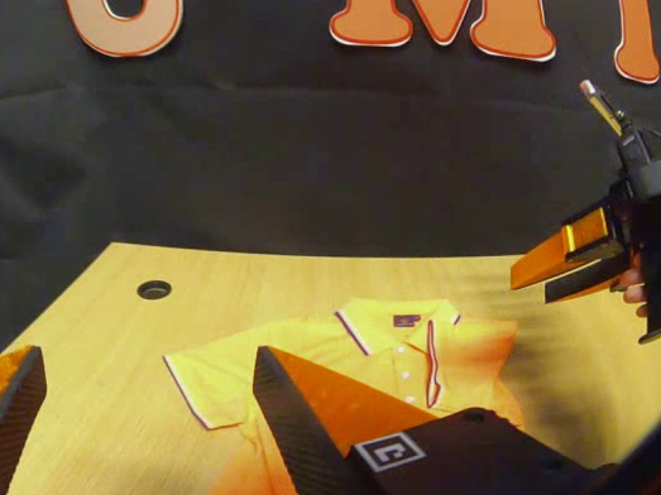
Input: Is the spot at x=274, y=104 more than 1000 millimeters from where the picture was taken? (Y/N)
Output: N
Input: how far is the spot at x=73, y=456 from the spot at x=116, y=236 in real life
(Unit: mm)
Output: 508 millimeters
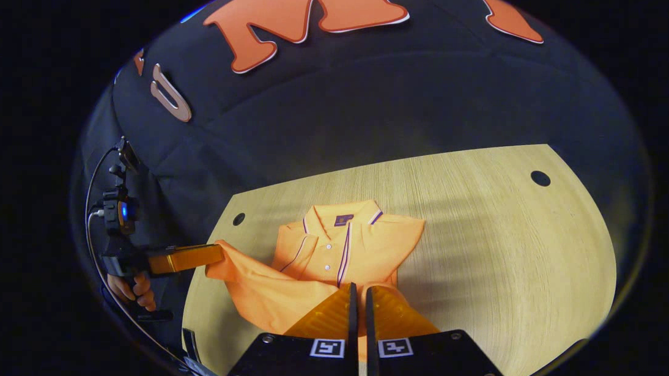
Input: Is the spot at x=231, y=180 more than 450 millimeters from where the picture was taken? (Y/N)
Output: Y
Input: how far is the spot at x=321, y=166 from the spot at x=227, y=159 in real life
(Unit: mm)
Output: 310 millimeters
